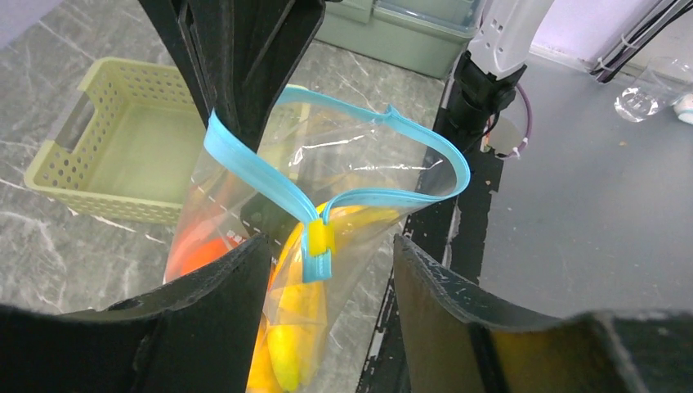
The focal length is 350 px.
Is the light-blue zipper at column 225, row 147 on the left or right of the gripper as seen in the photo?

left

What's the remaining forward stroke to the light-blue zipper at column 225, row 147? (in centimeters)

Still 2.1 cm.

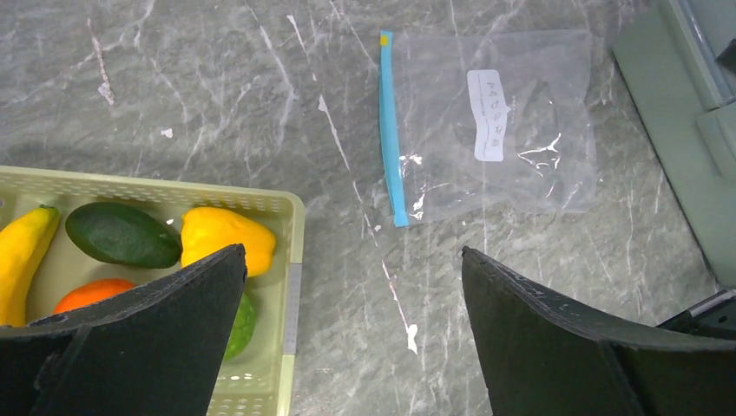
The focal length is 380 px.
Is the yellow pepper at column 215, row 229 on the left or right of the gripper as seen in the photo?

left

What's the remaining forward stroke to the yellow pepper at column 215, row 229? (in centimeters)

Still 11.9 cm.

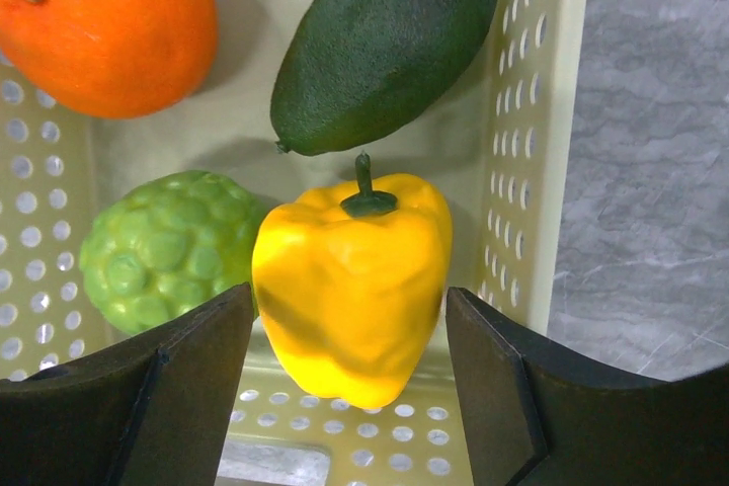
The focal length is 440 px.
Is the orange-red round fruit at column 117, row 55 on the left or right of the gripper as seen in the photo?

left

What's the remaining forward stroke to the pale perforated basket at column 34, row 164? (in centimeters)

Still 6.1 cm.

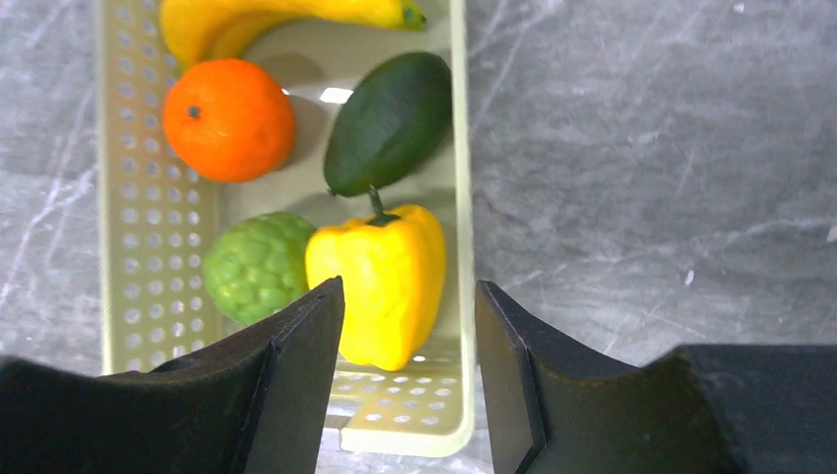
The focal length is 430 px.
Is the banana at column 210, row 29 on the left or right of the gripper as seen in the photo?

left

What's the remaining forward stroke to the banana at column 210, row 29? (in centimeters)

Still 18.0 cm.

